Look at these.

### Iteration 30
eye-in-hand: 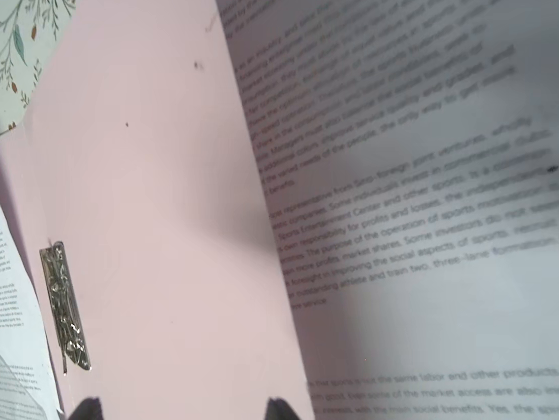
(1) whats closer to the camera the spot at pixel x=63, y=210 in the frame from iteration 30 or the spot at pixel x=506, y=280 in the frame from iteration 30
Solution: spot at pixel x=506, y=280 in the frame from iteration 30

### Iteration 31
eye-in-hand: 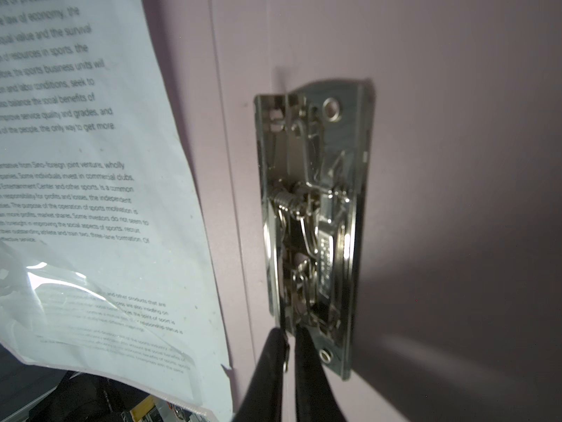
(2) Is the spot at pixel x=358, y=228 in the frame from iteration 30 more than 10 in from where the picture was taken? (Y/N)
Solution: N
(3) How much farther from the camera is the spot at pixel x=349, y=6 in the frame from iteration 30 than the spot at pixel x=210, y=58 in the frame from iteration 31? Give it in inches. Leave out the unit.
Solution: 3.2
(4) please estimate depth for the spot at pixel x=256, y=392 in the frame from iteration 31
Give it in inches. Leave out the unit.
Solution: 2.5
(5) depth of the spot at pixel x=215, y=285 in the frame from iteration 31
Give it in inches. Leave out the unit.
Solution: 5.0
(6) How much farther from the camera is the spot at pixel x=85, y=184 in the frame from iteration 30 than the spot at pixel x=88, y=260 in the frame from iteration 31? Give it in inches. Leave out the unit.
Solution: 2.7
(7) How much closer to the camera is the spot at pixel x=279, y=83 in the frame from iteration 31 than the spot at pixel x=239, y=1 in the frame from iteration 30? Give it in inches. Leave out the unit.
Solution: 4.3
